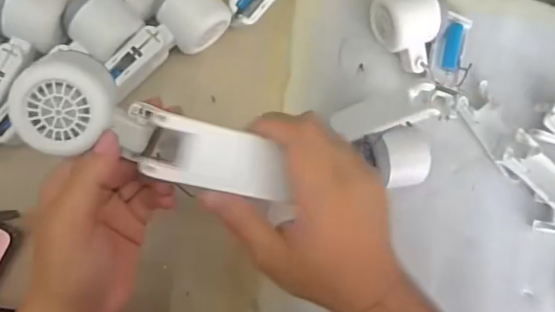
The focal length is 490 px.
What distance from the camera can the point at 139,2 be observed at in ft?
1.502

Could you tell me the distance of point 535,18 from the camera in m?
0.550

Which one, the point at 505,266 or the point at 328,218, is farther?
the point at 505,266

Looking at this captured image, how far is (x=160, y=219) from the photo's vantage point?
0.460 metres

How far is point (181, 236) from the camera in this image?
18.37 inches

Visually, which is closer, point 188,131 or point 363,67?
point 188,131

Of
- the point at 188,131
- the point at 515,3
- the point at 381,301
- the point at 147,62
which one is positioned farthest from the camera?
the point at 515,3

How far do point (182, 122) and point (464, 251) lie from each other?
36.9 centimetres

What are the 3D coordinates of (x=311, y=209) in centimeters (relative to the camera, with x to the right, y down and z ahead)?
(2.0, 3.2, 29.3)

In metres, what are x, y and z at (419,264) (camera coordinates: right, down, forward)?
(0.144, 0.112, 0.509)

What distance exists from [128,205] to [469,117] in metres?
0.359

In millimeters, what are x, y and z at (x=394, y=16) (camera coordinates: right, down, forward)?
(108, -131, 476)

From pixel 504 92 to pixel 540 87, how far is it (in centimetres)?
4.2

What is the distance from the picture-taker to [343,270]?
0.307m

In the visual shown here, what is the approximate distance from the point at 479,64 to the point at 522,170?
4.91 inches

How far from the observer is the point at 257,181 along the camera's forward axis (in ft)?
0.980

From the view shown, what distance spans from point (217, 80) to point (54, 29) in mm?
156

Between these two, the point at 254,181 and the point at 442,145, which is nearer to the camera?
the point at 254,181

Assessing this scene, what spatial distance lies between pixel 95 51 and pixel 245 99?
14.8 cm

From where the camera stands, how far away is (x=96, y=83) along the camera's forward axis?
0.917ft

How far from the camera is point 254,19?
0.466m

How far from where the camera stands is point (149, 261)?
455 millimetres

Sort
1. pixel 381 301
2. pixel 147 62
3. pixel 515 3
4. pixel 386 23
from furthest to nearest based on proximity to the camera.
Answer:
pixel 515 3 > pixel 386 23 > pixel 147 62 > pixel 381 301
